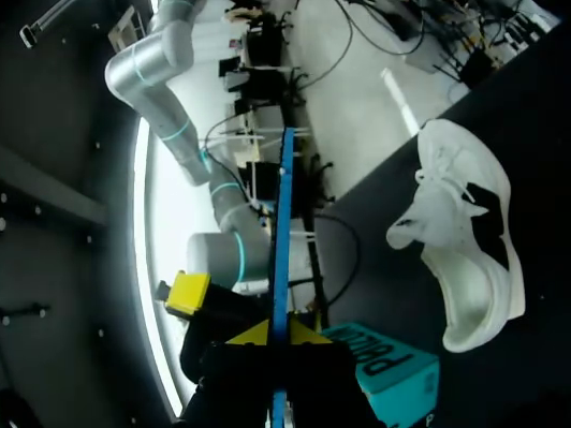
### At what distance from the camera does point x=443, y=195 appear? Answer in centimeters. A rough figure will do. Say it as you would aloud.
Twenty centimetres.

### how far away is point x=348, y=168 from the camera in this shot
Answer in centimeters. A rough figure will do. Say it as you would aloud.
Two hundred ten centimetres.

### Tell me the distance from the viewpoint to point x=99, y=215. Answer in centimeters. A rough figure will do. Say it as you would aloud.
Two hundred twenty-four centimetres.

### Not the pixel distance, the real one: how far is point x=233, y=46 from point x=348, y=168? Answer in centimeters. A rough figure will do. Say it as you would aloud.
Three hundred eighty-six centimetres.

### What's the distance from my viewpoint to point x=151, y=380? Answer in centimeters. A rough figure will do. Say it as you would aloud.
Two hundred sixteen centimetres.

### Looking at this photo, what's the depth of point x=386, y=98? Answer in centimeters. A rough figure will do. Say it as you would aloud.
One hundred thirty-seven centimetres.

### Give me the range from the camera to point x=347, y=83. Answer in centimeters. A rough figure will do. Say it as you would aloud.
One hundred eighty-three centimetres.

